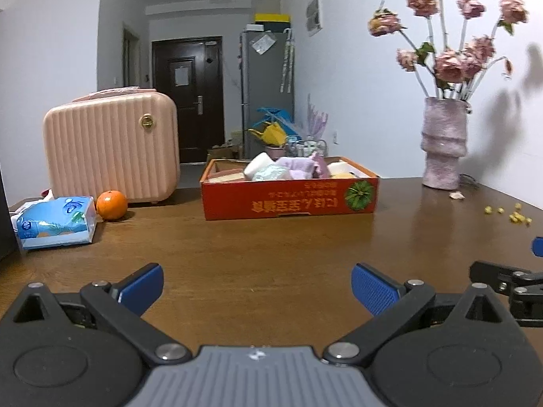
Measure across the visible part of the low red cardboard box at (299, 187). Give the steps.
Real span ≈ 32.3 cm
Edge pixels: (201, 190), (378, 186)
Span in the image = √((378 - 201)² + (190 - 186)²) = 177 px
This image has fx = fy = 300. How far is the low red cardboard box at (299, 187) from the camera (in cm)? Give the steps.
Depth = focal length · real span / span in the image = 300 · 32.3 / 177 = 54.7 cm
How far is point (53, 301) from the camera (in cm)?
7.2
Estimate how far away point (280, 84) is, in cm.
305.7
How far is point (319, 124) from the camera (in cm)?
234.0
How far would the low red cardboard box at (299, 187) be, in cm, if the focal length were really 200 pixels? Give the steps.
Depth = focal length · real span / span in the image = 200 · 32.3 / 177 = 36.5 cm
